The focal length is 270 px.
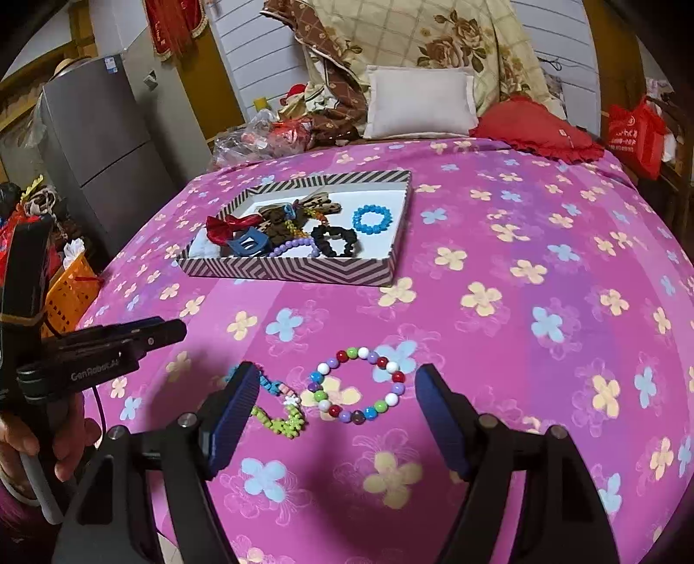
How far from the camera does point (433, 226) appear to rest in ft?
1.036

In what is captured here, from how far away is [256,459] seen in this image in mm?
171

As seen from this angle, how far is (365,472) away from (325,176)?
0.433m

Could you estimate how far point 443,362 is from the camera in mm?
192

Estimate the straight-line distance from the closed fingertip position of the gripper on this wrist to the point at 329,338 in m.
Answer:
0.109

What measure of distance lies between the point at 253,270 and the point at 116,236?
1.291 meters

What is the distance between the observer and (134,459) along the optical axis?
5.6cm

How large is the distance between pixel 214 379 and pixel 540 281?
346mm

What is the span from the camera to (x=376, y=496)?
135mm

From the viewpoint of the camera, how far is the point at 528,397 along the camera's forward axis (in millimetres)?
148

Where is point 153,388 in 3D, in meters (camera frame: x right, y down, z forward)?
(-0.210, 0.107, 0.242)

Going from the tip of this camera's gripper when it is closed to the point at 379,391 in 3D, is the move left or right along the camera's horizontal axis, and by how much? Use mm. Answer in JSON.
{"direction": "right", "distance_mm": 33}

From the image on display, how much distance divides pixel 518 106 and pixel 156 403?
107.2cm

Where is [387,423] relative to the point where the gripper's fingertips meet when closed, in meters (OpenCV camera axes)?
(0.036, 0.053, 0.042)

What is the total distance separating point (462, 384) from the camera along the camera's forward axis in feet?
0.573

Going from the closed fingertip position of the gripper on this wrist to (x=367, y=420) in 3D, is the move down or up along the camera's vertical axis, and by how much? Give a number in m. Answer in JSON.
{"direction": "down", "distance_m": 0.053}

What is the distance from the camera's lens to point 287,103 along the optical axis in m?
0.943

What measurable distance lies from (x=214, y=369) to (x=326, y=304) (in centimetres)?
13.4

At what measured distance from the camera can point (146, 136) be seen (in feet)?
3.369

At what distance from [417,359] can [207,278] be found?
0.316 m

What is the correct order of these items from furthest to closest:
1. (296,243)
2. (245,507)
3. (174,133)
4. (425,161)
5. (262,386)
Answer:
(174,133) → (425,161) → (296,243) → (262,386) → (245,507)

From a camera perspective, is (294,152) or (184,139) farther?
(184,139)

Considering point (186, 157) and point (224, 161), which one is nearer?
point (224, 161)

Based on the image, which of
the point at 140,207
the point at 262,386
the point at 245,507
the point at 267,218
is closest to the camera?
the point at 245,507

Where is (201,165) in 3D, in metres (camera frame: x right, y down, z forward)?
(-0.907, -0.894, 1.476)

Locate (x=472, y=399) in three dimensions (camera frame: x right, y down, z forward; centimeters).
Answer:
(10.0, 7.4, 16.3)

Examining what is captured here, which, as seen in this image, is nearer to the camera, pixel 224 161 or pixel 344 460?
pixel 344 460
